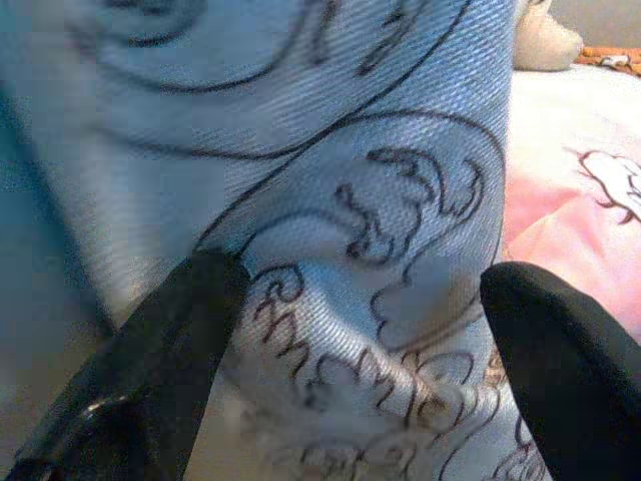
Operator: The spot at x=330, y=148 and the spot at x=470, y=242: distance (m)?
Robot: 0.044 m
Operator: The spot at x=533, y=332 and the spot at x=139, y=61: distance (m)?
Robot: 0.090 m
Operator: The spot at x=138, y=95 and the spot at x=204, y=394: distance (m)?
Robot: 0.058 m
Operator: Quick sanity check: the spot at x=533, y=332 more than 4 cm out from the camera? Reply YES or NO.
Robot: YES
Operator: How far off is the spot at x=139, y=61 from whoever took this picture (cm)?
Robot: 7.2 cm
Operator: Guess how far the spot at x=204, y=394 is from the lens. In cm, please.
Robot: 8.0 cm
